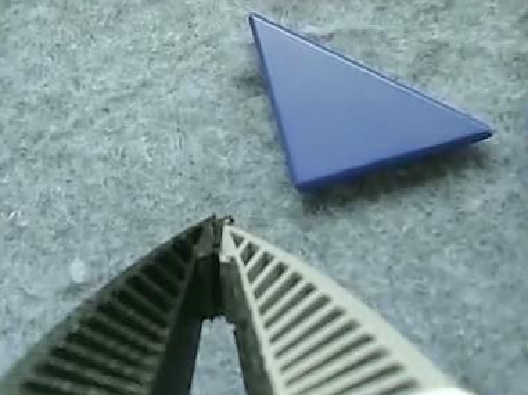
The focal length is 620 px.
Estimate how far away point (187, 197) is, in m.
0.160
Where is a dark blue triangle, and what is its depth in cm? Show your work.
Position in the image: (352, 122)
Opposite edges: (317, 186), (372, 71)
Apparent size = sqrt((372 - 317)^2 + (186 - 71)^2) = 127 px
Physical size ≈ 3.0 cm
Depth = focal length * physical size / apparent size = 620 * 3.0 / 127 = 14.6 cm
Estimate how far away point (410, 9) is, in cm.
16.1
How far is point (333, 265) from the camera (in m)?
0.148
